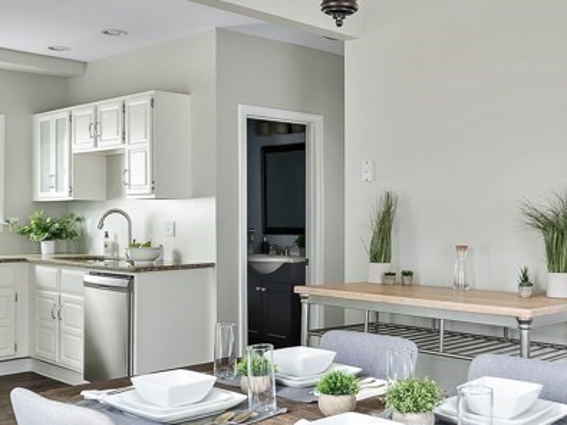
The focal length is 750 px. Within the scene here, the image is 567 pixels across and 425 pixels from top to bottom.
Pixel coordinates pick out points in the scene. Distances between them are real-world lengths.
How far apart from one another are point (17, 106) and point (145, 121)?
5.69ft

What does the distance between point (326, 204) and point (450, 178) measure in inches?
76.2

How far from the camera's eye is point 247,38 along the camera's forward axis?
222 inches

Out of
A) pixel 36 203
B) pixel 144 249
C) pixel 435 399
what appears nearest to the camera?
pixel 435 399

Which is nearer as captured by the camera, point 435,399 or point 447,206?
point 435,399

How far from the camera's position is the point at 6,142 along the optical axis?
6.58 meters

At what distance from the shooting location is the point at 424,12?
4.35m

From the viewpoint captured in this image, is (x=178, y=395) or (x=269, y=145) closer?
(x=178, y=395)

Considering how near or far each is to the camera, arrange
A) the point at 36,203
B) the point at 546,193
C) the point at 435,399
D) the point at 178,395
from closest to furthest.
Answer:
the point at 435,399, the point at 178,395, the point at 546,193, the point at 36,203

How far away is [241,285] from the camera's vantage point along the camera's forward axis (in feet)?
18.3

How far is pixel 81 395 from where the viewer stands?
2158 mm

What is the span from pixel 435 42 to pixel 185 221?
92.3 inches

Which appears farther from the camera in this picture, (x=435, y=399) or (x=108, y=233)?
(x=108, y=233)

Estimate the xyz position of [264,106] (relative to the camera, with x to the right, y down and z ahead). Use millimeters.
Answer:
(-122, -791, 5728)

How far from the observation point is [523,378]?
2.02m

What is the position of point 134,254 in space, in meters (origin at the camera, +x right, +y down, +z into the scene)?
(-1.07, 0.32, 5.56)

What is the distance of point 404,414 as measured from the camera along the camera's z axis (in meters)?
1.63

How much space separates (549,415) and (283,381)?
80 cm

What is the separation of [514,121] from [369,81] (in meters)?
1.11

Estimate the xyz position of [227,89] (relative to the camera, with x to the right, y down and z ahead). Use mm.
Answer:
(-382, -874, 5475)

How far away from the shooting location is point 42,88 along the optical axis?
6.81 meters

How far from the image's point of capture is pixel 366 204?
4.69 meters

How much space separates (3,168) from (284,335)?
2.79 metres
